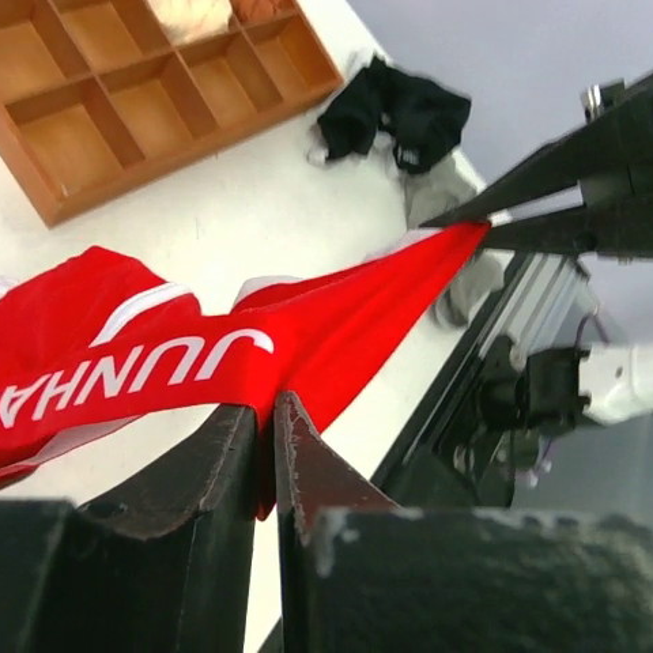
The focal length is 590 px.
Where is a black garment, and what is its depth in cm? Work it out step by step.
Pixel: (396, 102)
Opposite edges: (334, 100), (451, 151)
Size in the image = √((451 − 334)² + (151 − 100)²) = 128 px
Physical size ≈ 14.0 cm
Depth = focal length × physical size / size in the image = 590 × 14.0 / 128 = 64.5 cm
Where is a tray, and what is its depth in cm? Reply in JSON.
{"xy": [104, 105], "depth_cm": 50.0}
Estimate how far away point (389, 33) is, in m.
0.77
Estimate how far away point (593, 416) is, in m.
0.55
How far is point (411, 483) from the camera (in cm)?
62.6
